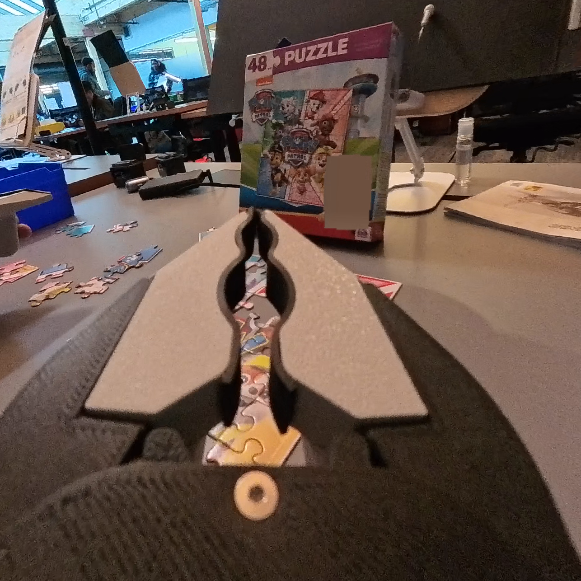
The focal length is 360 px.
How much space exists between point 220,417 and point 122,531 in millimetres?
30

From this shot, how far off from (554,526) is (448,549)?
0.060 feet

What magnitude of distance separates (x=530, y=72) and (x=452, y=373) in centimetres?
36.8

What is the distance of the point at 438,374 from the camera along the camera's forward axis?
77mm

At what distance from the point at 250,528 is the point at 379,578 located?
16 millimetres

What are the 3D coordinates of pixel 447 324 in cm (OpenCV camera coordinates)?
(11.1, 2.1, 28.1)

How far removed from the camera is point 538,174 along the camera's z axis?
518 mm

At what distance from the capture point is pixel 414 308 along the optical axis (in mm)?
302

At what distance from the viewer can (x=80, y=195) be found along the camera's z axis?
0.818 metres

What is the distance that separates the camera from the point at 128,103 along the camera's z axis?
2856mm

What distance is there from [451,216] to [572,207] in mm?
112

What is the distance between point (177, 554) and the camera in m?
0.048

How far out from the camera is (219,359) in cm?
7.5

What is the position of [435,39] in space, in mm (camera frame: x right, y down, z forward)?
(147, -259, 354)

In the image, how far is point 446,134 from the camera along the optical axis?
3.818 m

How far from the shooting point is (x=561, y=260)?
0.333m

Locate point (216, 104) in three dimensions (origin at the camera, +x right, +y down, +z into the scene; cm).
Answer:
(-11.8, -29.7, 53.1)
